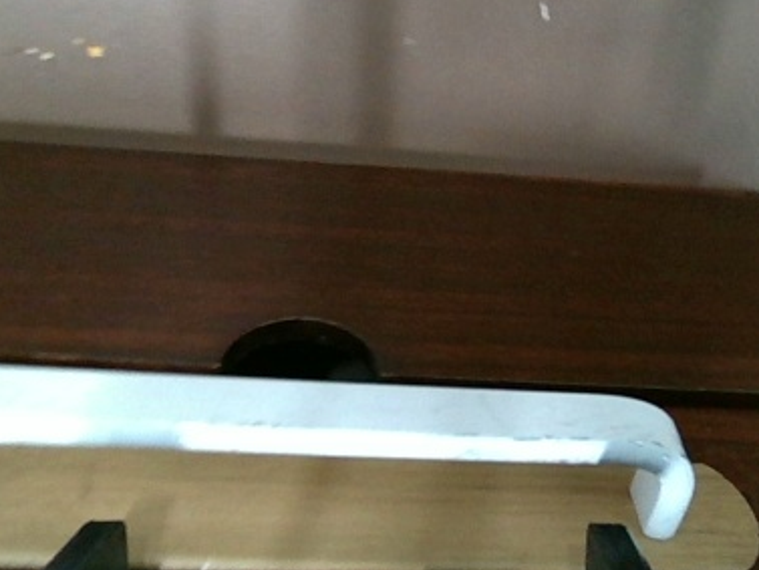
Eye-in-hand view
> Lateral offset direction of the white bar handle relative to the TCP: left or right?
left
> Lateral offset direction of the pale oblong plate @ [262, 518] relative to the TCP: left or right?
left
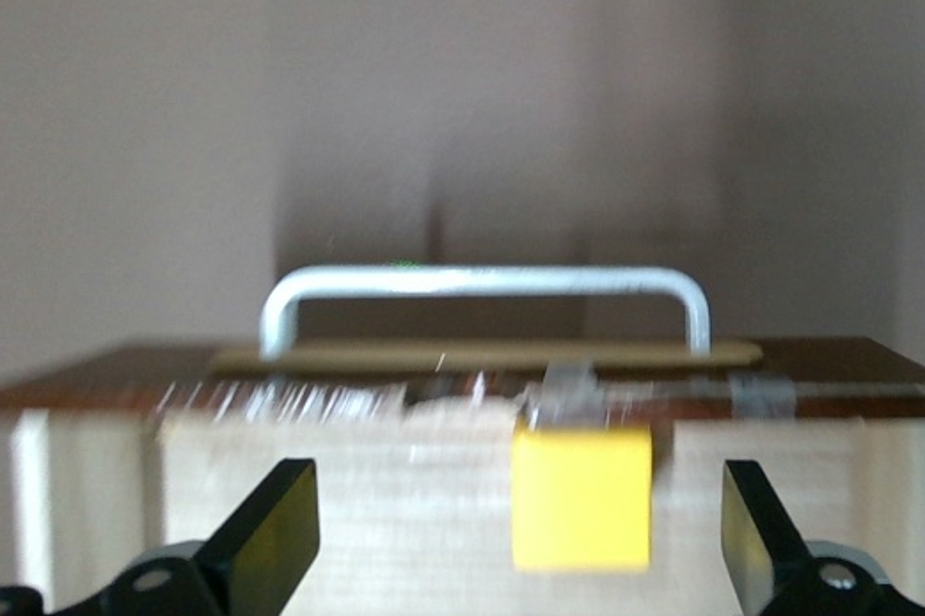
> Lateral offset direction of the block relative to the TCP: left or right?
right
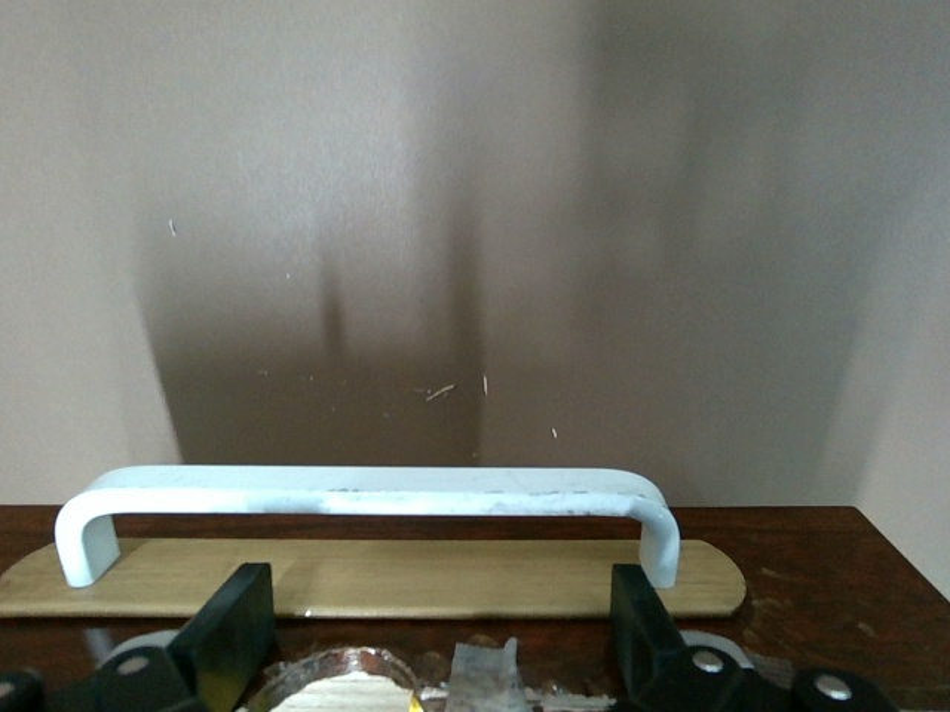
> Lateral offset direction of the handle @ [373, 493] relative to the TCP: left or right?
left
